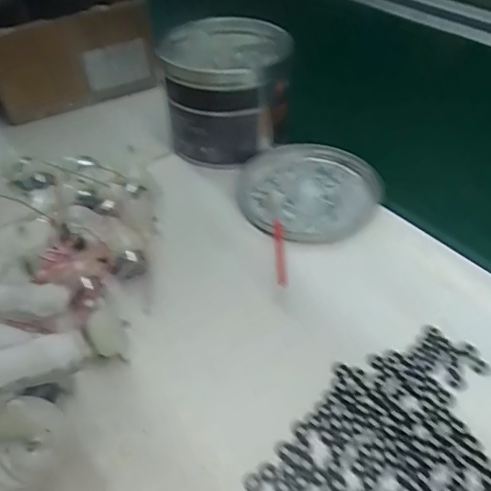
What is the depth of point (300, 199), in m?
0.447
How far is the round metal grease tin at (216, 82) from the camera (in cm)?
49.7
